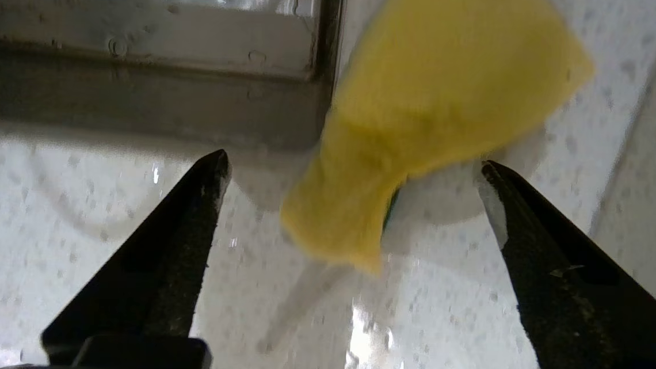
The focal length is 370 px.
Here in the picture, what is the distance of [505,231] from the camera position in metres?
0.107

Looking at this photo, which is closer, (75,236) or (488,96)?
(488,96)

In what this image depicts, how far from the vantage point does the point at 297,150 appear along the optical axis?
13.5 centimetres

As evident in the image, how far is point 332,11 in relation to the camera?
0.120m

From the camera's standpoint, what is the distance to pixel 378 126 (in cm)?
10.7

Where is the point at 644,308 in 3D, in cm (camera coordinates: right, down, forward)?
(6.0, 2.4, 7.1)

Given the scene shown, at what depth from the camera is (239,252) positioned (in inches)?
5.69

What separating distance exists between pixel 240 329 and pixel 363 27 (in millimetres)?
127

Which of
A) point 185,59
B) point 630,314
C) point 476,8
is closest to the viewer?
point 630,314

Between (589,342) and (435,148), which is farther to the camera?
(435,148)

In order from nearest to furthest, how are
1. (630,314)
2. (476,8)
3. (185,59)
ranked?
(630,314) < (476,8) < (185,59)

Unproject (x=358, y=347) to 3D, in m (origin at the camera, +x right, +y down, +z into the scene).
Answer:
(0.013, 0.069, 0.158)

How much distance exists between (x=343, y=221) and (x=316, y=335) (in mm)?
65

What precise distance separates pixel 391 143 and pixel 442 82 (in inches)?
0.85

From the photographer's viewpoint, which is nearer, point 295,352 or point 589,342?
point 589,342

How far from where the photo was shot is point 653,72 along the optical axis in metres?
0.118

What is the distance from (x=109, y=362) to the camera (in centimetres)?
5.3

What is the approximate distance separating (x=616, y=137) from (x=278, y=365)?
0.157 m

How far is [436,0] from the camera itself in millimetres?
98

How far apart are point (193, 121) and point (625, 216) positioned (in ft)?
0.507

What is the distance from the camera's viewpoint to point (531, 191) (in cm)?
10.3

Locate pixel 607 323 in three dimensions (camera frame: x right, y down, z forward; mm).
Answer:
(52, 26, 69)
